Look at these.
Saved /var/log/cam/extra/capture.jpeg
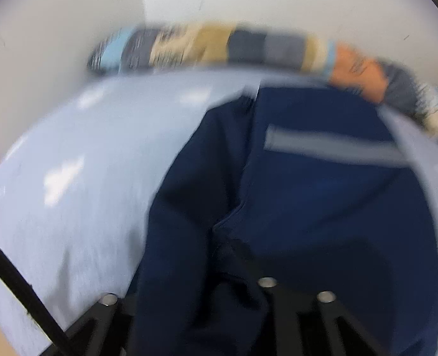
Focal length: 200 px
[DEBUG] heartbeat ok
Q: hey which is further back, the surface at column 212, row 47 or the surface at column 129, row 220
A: surface at column 212, row 47
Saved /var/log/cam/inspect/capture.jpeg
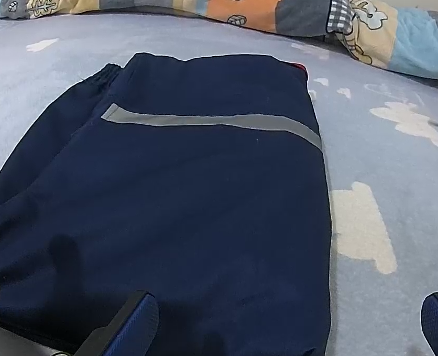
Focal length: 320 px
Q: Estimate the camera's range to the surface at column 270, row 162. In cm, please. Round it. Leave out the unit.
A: 24
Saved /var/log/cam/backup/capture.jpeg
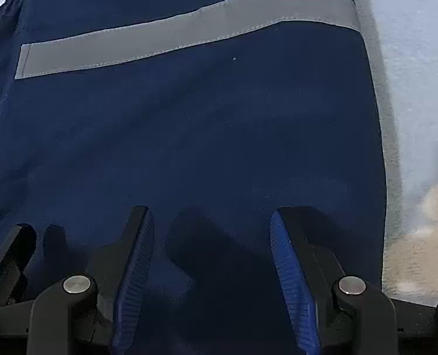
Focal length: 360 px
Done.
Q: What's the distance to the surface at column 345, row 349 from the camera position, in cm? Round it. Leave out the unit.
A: 7
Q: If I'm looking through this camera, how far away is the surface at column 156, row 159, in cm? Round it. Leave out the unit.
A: 15
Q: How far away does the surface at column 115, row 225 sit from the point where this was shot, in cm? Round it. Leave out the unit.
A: 15
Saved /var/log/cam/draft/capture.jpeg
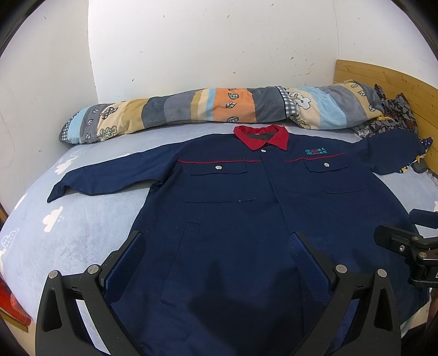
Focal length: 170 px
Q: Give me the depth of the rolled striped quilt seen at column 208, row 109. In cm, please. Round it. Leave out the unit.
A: 62
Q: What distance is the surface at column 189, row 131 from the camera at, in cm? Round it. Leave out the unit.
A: 61
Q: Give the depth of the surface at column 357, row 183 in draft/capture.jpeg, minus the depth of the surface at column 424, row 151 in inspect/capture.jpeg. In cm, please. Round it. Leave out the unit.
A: -7
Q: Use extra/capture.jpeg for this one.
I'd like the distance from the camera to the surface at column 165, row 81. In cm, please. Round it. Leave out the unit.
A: 47
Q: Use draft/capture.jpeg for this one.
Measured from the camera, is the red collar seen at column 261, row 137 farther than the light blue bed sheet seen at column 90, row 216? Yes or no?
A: yes
